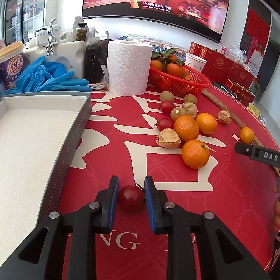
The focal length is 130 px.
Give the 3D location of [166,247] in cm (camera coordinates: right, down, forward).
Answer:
(2.6, 9.6, 8.9)

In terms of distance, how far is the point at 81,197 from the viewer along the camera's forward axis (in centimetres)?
10.8

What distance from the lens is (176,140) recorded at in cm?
14.8

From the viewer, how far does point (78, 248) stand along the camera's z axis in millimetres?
38

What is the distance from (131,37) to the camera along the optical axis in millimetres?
1205

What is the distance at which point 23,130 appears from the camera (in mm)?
140

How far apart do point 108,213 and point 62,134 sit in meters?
0.13

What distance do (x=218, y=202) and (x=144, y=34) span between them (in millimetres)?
1915

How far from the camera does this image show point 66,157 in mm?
112

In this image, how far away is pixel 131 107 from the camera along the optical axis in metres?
0.21

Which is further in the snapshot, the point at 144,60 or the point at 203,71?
the point at 203,71

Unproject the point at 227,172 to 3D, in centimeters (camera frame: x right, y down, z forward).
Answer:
(12.8, 4.5, 15.7)

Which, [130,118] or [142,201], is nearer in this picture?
[142,201]

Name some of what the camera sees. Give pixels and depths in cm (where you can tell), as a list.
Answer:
- small red tomato (130,197): 10.0 cm
- shallow grey tray (15,151)
- paper towel roll (129,68): 19.6 cm

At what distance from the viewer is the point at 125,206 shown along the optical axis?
0.332 feet

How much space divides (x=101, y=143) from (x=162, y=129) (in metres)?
0.08

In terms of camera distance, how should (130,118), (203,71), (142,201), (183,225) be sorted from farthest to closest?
(203,71) → (130,118) → (142,201) → (183,225)

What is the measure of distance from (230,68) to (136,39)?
1.11m
